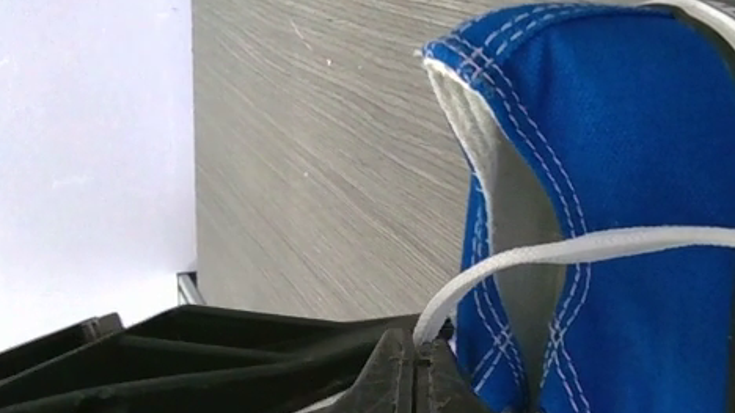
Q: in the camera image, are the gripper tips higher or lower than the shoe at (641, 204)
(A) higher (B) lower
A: B
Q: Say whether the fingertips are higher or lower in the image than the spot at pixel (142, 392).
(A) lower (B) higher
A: B
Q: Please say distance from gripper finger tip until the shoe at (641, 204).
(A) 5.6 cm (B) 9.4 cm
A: A
